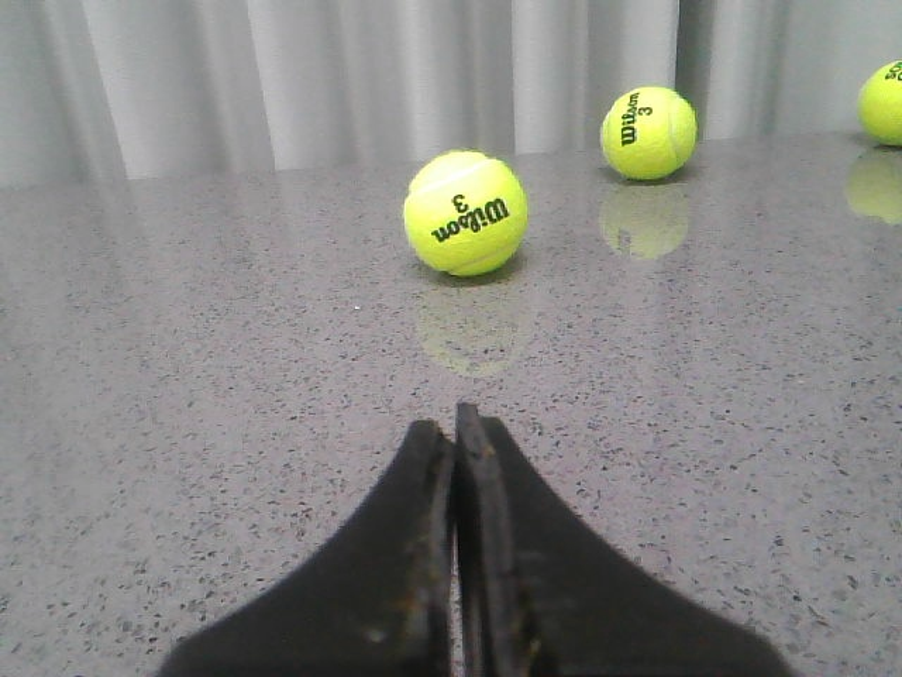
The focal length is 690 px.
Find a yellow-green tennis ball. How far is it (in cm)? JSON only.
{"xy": [465, 205], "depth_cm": 34.6}
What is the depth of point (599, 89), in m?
0.643
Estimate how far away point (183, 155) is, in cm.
64.9
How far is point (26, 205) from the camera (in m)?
0.612
